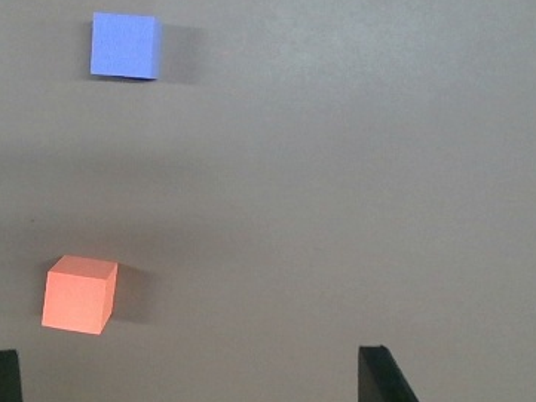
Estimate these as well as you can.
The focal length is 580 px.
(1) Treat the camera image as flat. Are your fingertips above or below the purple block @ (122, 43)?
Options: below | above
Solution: below
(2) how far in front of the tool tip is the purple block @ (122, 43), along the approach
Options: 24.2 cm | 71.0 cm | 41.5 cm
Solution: 41.5 cm
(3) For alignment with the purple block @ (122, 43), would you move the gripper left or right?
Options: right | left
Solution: left
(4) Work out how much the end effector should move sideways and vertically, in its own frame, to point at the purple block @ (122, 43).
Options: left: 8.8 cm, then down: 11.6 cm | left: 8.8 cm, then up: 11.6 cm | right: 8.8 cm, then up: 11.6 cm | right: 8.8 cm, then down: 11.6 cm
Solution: left: 8.8 cm, then up: 11.6 cm
